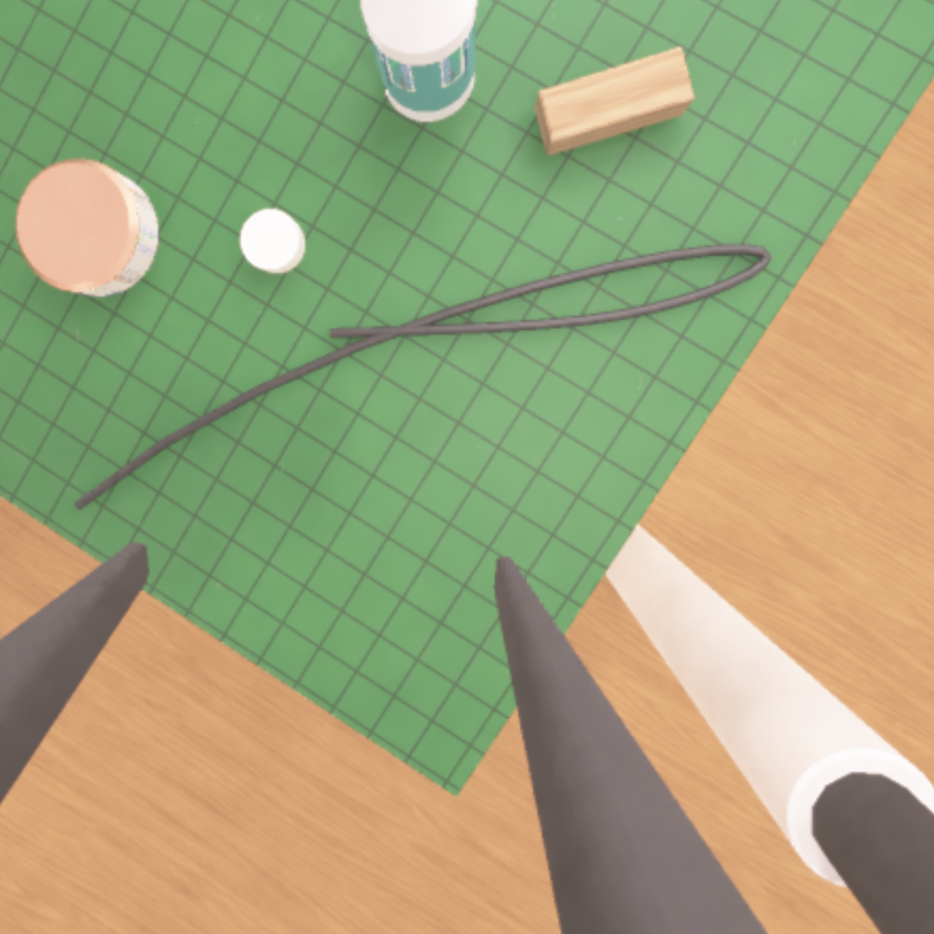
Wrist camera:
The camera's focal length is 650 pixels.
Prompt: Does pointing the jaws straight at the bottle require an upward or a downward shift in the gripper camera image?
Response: Up.

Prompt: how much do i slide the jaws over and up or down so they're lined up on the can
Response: 0.189 meters left / 0.063 meters up.

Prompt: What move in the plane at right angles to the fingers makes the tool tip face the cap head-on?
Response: 0.069 meters left / 0.055 meters up.

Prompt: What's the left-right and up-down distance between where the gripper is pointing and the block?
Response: 0.141 meters right / 0.137 meters up.

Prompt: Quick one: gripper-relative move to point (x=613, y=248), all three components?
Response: 0.149 meters right / 0.052 meters up / 0.299 meters forward.

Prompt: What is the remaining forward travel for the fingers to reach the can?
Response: 0.297 meters.

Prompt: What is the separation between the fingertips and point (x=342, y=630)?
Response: 0.320 meters.

